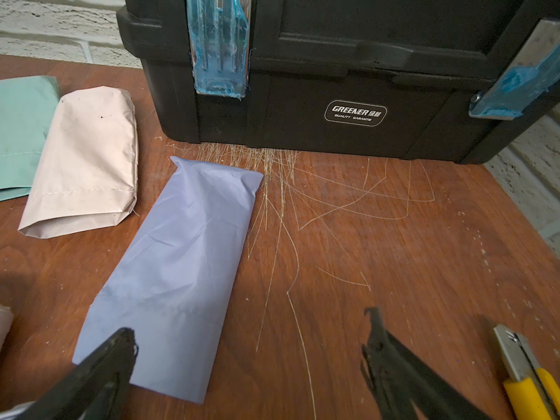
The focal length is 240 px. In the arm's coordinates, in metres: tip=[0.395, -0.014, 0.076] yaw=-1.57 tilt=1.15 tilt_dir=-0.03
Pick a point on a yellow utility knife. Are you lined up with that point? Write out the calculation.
Yellow utility knife: pixel (532, 390)
Spot straight below the gripper: (247, 366)
Offset right in the image ≈ 0.174 m
Offset up in the image ≈ -0.008 m
Image right, in the arm's axes = (cos(yaw), sin(yaw)) = (cos(-1.57), sin(-1.57)) = (0.001, -1.000)
Image up, in the arm's axes = (-sin(yaw), cos(yaw)) = (1.000, 0.001)
Move = offset right · image right + offset up · image up = 0.174 · (0.001, -1.000) + (-0.008) · (1.000, 0.001) = (-0.008, -0.174) m
New position = tip + move = (0.395, -0.014) + (-0.008, -0.174) = (0.387, -0.188) m
Distance to move = √((-0.008)² + (-0.174)²) = 0.174 m
Lined up (within 0.02 m)? 0.174 ≥ 0.02, so no
